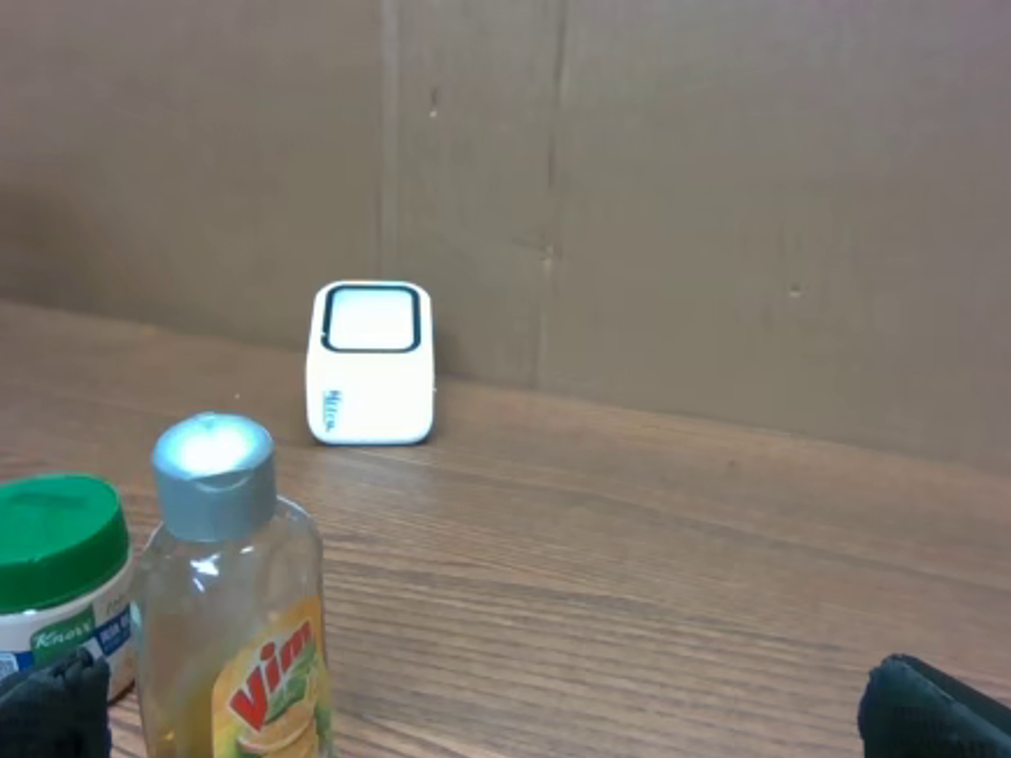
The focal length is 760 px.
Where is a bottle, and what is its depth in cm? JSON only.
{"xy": [228, 628], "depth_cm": 21.3}
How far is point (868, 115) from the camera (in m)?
0.507
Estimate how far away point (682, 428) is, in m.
0.604
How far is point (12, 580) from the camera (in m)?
0.260
